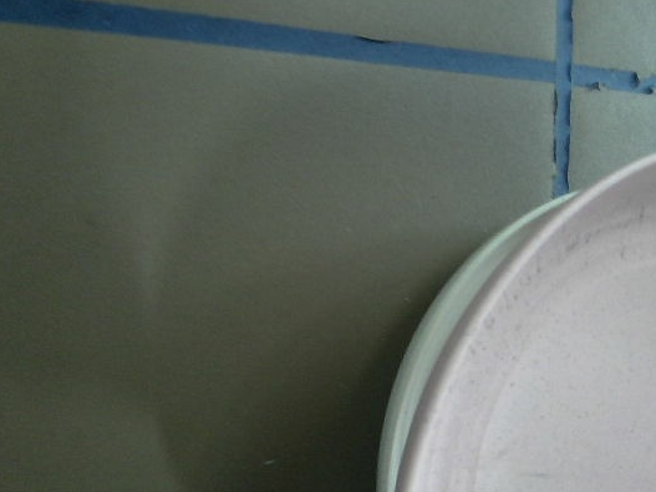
camera-to-surface at 569,470 distance (centimeters) = 22.0
depth of the surface at 477,156 (centimeters) = 24.4
farther target (the surface at 583,55, the surface at 207,446) = surface at 583,55
distance from camera to the surface at 391,198 (centimeters) = 23.0
the surface at 562,303 camera distance (centimeters) = 22.8
Distance (the surface at 391,198, the surface at 207,446) (centimeters) = 11.5
depth to the surface at 487,161 (centimeters) = 24.6
